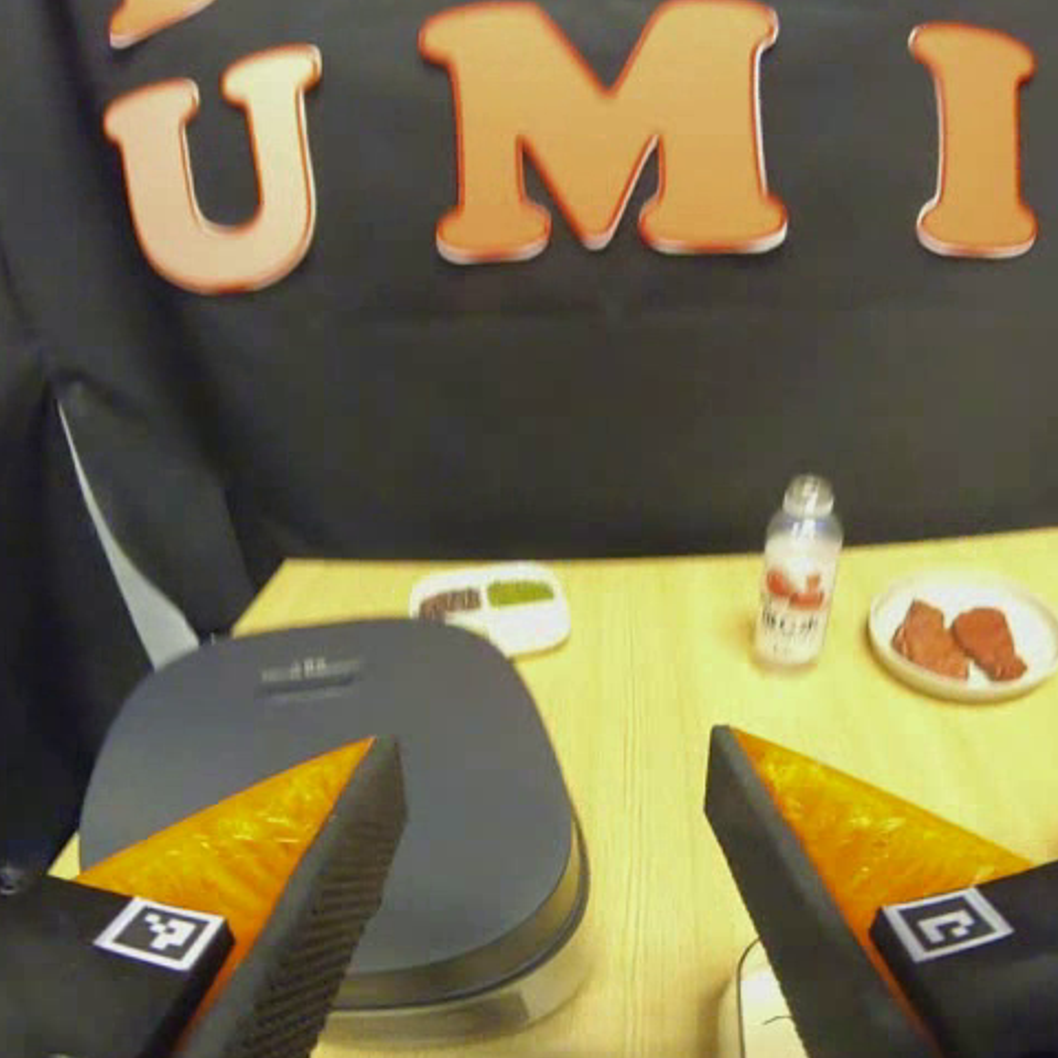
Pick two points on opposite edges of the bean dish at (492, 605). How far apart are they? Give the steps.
Physical size ~ 17.3 cm
Edges: (408, 610), (569, 610)
Apparent size = 569 - 408 = 161 px
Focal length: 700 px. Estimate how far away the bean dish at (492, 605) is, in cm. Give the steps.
Distance = focal length * physical size / apparent size = 700 * 17.3 / 161 = 75.2 cm
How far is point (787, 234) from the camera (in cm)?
64.8
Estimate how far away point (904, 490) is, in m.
0.723
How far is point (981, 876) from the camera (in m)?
0.069
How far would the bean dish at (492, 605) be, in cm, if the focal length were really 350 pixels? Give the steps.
Distance = focal length * physical size / apparent size = 350 * 17.3 / 161 = 37.6 cm
